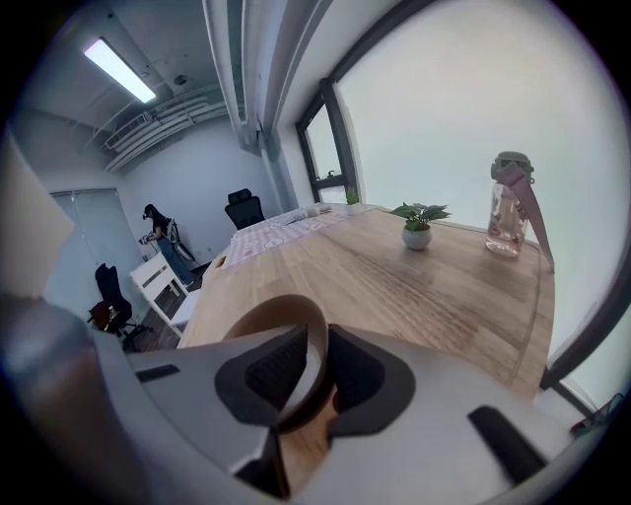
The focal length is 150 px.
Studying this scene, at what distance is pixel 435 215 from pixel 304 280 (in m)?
0.282

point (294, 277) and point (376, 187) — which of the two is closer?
point (294, 277)

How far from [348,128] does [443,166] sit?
82.6cm

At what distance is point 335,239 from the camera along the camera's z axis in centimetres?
43.4

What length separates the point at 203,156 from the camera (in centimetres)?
209.7

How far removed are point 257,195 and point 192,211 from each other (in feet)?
4.429

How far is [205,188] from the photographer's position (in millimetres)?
2311

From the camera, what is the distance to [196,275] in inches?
101.63

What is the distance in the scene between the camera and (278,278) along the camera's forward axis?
317 millimetres

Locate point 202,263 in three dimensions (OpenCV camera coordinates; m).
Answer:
(-2.531, 0.269, 2.747)

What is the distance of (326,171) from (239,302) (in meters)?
1.778

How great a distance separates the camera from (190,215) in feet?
7.704

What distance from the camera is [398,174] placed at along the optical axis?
838 millimetres

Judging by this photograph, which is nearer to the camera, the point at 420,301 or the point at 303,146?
the point at 420,301

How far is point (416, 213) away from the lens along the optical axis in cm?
25.5

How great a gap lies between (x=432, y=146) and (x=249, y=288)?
0.991m

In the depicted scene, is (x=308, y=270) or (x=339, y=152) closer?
(x=308, y=270)

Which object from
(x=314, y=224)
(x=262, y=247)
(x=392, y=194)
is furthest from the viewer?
(x=392, y=194)

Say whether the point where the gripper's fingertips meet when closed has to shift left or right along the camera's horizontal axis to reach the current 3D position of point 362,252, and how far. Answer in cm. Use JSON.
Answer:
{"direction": "right", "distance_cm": 10.5}

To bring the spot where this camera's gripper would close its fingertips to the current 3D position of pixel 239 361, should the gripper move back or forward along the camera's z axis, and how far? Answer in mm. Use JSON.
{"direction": "back", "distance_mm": 53}

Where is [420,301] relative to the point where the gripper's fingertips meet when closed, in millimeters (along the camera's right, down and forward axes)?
(143, 14, 65)

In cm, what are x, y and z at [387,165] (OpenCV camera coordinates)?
(47.0, -59.0, 88.2)

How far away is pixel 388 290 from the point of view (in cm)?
20.7

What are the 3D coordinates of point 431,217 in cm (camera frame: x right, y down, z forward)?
(21.1, -6.4, 23.8)

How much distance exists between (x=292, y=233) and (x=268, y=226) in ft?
1.096

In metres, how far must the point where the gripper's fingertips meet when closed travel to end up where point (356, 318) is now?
0.099

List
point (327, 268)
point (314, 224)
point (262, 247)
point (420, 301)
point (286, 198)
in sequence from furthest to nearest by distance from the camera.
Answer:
point (286, 198) > point (314, 224) > point (262, 247) > point (327, 268) > point (420, 301)
